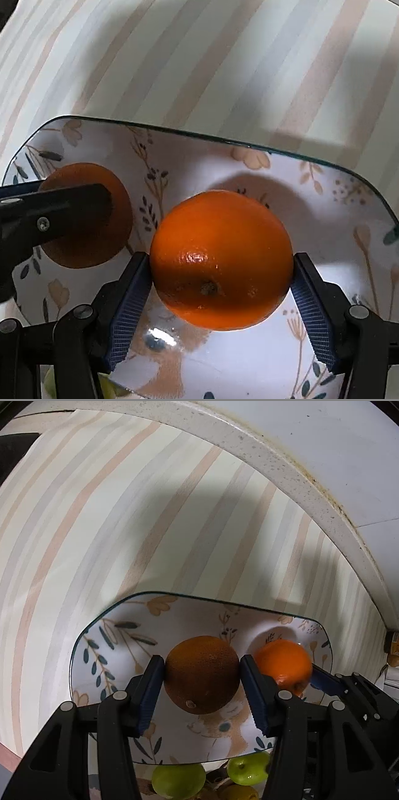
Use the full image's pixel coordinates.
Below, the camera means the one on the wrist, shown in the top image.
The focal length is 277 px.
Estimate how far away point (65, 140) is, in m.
0.16
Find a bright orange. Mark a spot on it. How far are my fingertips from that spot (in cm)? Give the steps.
Where the fingertips would meet: at (222, 263), depth ≈ 12.9 cm
Bright orange: at (221, 259), depth ≈ 9.3 cm
Ahead = object depth - fingertip depth = 9.3 - 12.9 = -3.6 cm
Right of the fingertips ≈ -0.1 cm
Down from the fingertips ≈ -1.2 cm
Straight-line distance = √(ahead² + right² + down²) = √((-3.6)² + (-0.1)² + (-1.2)²) = 3.8 cm
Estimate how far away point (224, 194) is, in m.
0.11
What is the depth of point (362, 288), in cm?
12.3
